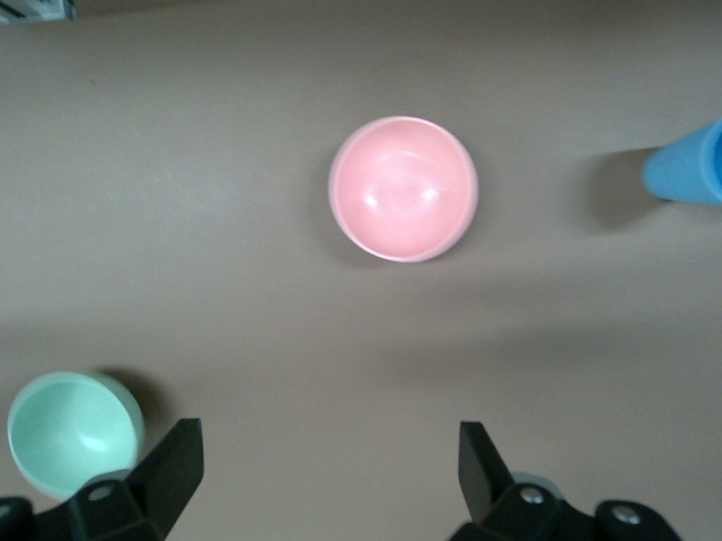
[request] Operator question: is the pink bowl @ <402, 185> on the right of the gripper?
[reply] Yes.
[request] Along the line the hand is pointing, how far ahead of the fingertips does the pink bowl @ <402, 185> lie (millimeters)? Number only.
[reply] 303
